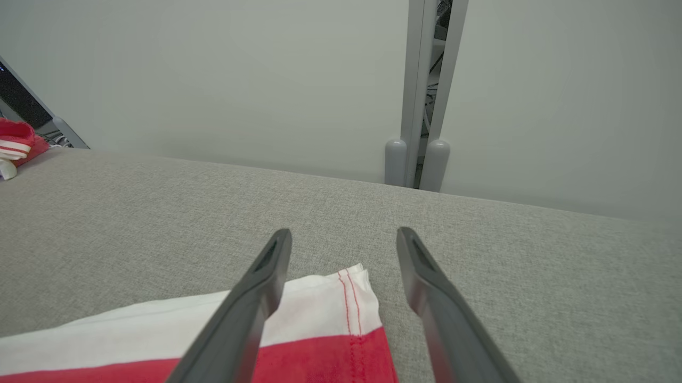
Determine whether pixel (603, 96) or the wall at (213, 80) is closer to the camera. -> pixel (603, 96)
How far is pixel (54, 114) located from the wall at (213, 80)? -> about 59.0 centimetres
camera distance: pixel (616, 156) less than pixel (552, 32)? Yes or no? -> no
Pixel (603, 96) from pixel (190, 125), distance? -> about 66.5 centimetres
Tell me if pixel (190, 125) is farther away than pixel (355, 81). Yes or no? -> yes
